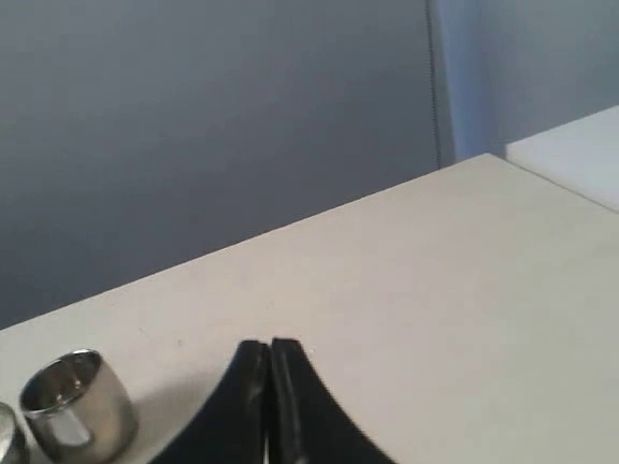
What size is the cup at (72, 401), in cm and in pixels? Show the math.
Physical size ≈ 9.3 cm
Opposite edges: (51, 364), (107, 462)
Size in pixels = sqrt((107 - 51)^2 + (462 - 364)^2) = 113 px
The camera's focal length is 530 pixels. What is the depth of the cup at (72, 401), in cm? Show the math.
Depth = focal length * physical size / size in pixels = 530 * 9.3 / 113 = 43.6 cm
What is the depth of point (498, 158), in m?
0.670
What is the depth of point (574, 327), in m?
0.397
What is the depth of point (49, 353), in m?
0.593
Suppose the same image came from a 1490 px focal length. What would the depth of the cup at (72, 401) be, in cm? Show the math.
Depth = focal length * physical size / size in pixels = 1490 * 9.3 / 113 = 122.6 cm
